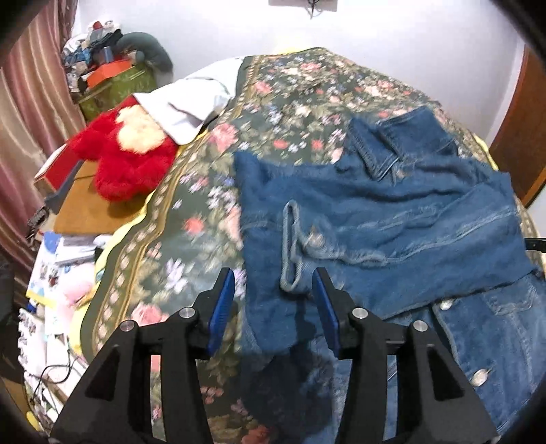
**Question:** Quick one: the point at (285, 115) nearer the lens than the metal button at (312, 239)? Yes or no?
**Answer:** No

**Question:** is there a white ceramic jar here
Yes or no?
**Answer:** No

**Question:** At which pixel can you see the blue denim jacket, and how far away, in mm?
**Answer:** (392, 219), 245 mm

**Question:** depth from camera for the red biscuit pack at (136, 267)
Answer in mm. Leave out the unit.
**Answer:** Not in this picture

**Question:** How far back from the lens is the point at (336, 46) (mm)? Leave out the unit.
**Answer:** 977

